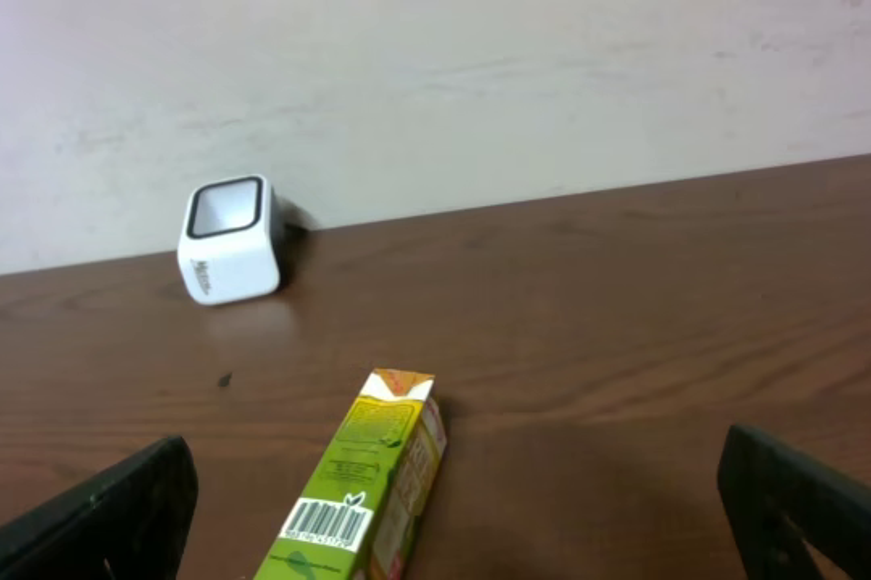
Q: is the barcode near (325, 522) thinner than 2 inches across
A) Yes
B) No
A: A) Yes
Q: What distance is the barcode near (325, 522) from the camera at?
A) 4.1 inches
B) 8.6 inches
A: B) 8.6 inches
